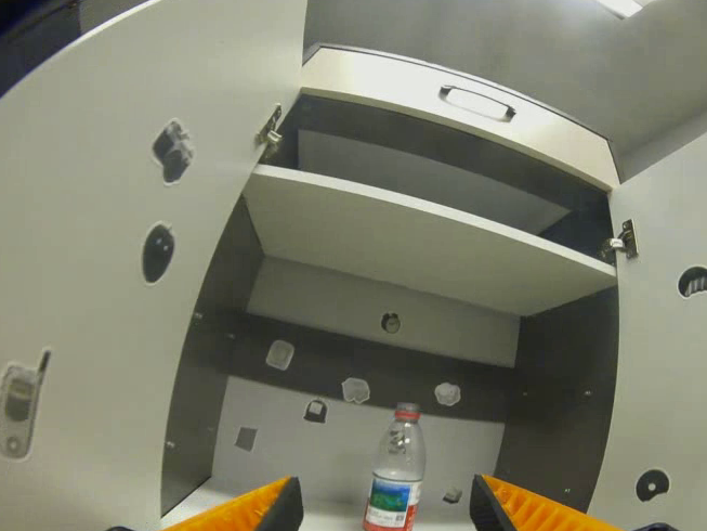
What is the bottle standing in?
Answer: It is standing in the lower compartment of an open cabinet.
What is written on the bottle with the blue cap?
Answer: The bottle's cap is red, not blue.
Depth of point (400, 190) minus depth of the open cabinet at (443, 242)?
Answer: 17.9 cm.
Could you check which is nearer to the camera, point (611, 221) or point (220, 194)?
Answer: Point (220, 194).
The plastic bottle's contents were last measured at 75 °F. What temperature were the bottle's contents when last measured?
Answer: The bottle's contents were last measured at 75 °F.
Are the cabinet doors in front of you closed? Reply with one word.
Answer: No
